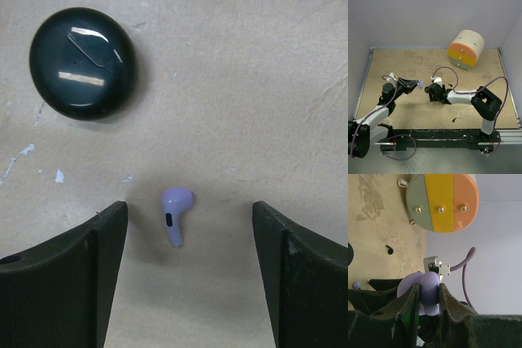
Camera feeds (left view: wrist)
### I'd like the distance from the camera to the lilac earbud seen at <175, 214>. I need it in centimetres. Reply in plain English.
The lilac earbud seen at <175, 214> has a depth from the camera of 14.8 cm.

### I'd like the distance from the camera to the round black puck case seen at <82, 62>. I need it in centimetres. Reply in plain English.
The round black puck case seen at <82, 62> has a depth from the camera of 12.6 cm.

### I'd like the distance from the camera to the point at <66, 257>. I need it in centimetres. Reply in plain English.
The point at <66, 257> has a depth from the camera of 8.1 cm.

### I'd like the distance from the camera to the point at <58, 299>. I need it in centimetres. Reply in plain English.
The point at <58, 299> has a depth from the camera of 7.5 cm.

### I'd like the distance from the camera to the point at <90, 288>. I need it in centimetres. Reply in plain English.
The point at <90, 288> has a depth from the camera of 9.7 cm.

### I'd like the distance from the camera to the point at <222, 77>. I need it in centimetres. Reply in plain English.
The point at <222, 77> has a depth from the camera of 14.1 cm.

